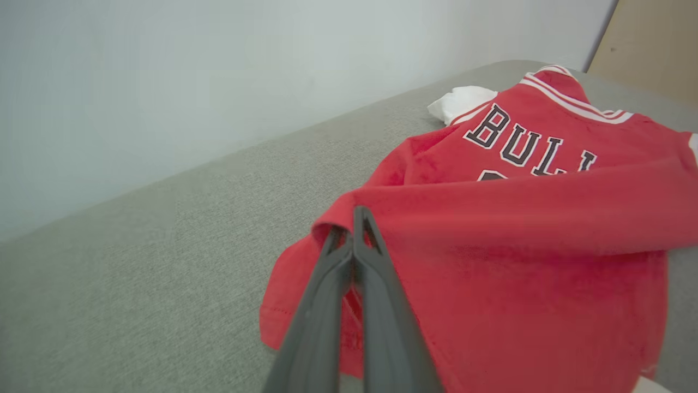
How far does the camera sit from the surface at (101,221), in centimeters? The depth is 22.3 centimeters.
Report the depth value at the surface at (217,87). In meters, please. That's 0.380 meters.
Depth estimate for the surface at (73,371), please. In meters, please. Looks like 0.127 meters.
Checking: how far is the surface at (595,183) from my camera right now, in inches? 5.6 inches, roughly.
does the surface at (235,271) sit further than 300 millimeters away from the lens No
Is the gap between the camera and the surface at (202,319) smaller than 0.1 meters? No
